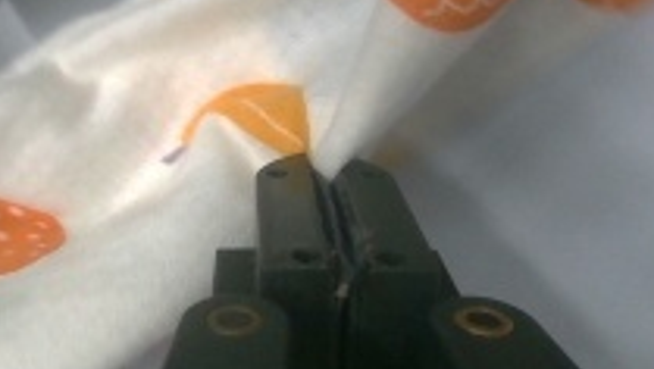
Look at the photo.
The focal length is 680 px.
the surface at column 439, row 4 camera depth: 9.0 cm
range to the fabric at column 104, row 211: 11.8 cm
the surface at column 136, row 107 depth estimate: 12.0 cm
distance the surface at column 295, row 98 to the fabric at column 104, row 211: 3.9 cm
